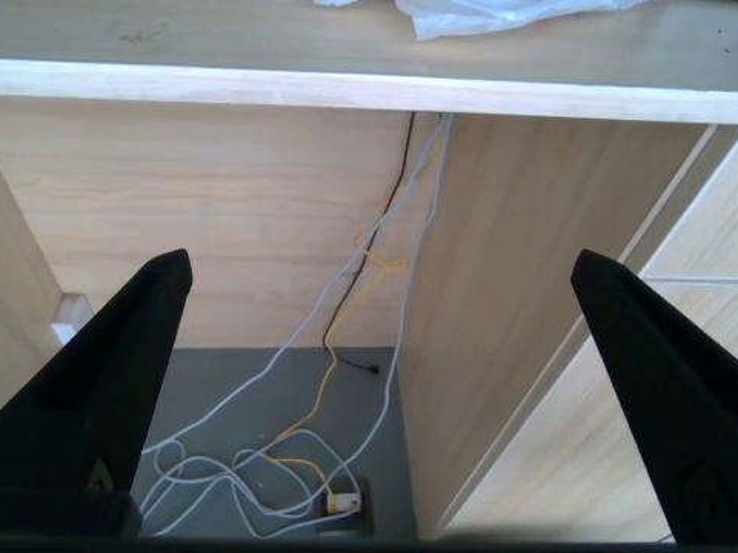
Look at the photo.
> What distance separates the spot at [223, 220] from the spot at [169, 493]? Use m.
Around 0.555 metres.
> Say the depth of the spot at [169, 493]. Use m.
The depth is 0.986 metres.
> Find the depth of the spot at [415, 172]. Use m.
Depth: 0.839 metres.
